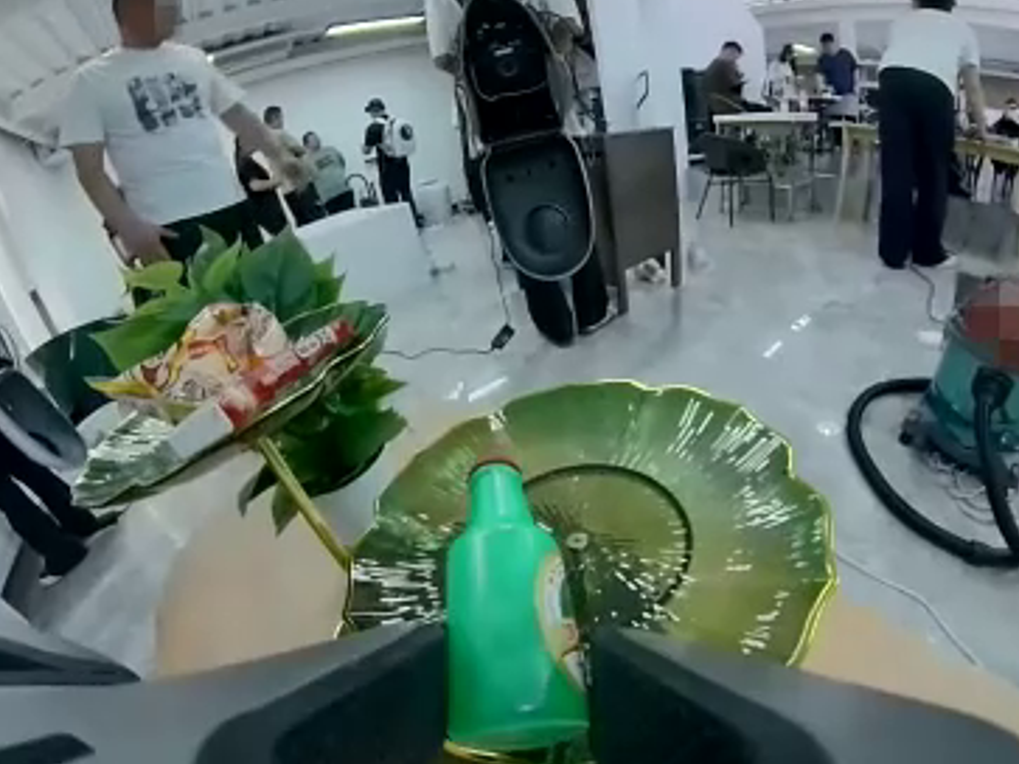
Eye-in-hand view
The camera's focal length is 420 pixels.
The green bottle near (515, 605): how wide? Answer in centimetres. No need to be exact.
3 centimetres
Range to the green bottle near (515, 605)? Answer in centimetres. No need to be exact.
11 centimetres
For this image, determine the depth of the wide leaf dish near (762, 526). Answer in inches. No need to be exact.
6 inches
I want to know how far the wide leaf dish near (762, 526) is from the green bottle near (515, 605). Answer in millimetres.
114 millimetres
